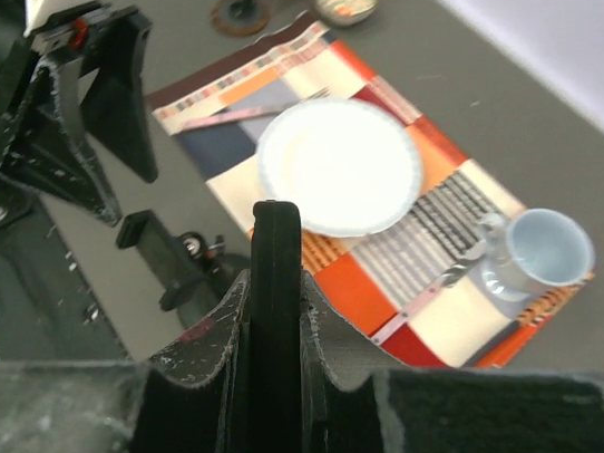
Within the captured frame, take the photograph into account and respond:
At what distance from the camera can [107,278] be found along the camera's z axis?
0.512 metres

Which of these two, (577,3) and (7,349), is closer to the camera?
(7,349)

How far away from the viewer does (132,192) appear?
560 millimetres

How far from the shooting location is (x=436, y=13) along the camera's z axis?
73.3cm

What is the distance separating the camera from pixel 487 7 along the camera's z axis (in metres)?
0.717

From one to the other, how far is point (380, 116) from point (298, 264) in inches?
19.94

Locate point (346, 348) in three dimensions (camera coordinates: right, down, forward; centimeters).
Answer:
(0.8, 2.3, 8.3)

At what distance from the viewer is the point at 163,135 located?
23.59 inches

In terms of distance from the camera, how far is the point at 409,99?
648 millimetres

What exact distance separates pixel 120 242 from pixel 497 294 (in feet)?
1.385

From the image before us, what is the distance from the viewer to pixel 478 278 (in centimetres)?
53.3

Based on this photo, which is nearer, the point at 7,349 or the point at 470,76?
the point at 7,349

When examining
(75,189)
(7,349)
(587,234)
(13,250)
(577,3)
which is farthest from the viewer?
(577,3)

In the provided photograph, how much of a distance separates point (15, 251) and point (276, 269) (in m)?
0.527

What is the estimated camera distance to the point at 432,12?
734mm

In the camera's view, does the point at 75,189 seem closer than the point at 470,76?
Yes

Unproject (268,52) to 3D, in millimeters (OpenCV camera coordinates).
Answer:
(-53, -270, 672)

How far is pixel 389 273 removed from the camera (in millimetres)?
531

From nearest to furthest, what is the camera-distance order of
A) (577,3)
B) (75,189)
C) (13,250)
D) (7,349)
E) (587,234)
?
(75,189) → (7,349) → (13,250) → (587,234) → (577,3)

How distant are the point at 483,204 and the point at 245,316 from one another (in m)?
0.532

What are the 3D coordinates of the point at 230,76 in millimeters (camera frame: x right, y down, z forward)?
(-108, -225, 649)

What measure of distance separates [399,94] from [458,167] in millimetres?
145

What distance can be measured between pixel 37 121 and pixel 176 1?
56.2 centimetres
